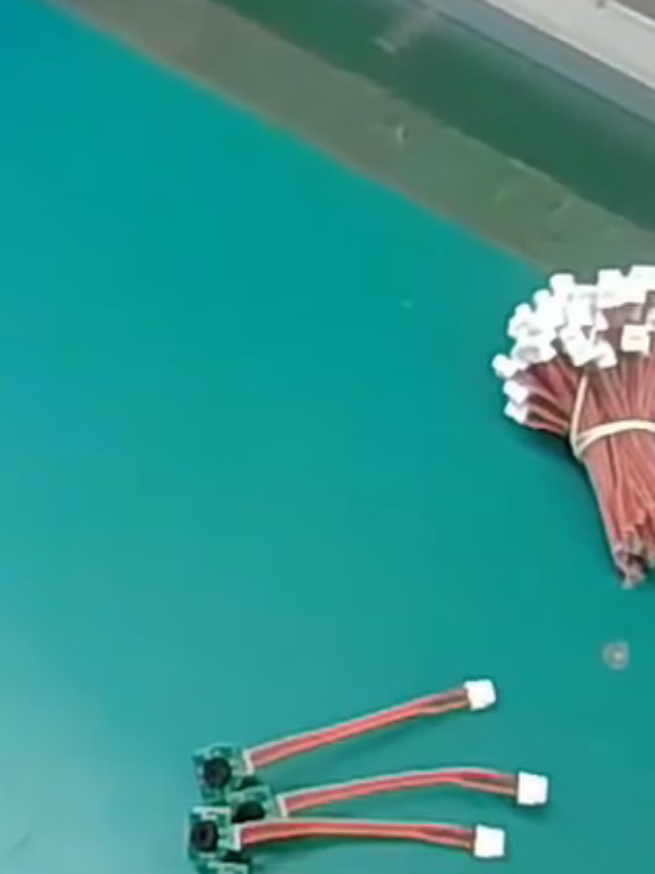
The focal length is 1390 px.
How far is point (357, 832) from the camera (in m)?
0.379
